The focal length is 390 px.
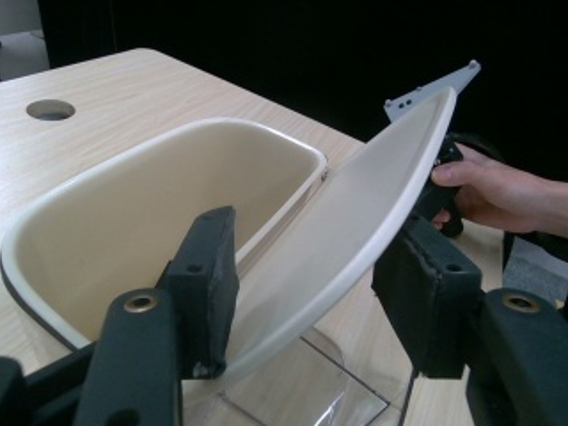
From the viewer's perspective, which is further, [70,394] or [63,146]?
[63,146]

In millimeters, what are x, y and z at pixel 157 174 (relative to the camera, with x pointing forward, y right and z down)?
(195, -65, -20)

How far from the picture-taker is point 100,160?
1.267 feet

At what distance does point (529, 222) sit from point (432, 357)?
35.8cm

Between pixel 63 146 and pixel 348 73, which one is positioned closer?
pixel 63 146

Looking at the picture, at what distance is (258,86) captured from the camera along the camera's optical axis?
0.88 m

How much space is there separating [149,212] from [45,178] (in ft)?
0.70

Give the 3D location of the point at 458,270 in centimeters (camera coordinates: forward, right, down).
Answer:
(7.6, 3.4, 1.1)

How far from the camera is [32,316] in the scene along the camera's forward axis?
0.366ft

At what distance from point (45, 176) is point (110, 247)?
0.22 metres

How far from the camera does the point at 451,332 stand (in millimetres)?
77

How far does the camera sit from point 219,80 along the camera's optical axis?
60.1 centimetres

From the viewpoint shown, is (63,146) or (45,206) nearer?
(45,206)

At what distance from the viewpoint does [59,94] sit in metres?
0.46

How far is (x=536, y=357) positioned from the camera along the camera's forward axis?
59 mm

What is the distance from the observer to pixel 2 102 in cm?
42.2

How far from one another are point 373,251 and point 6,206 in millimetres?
341

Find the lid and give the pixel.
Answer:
(352, 213)
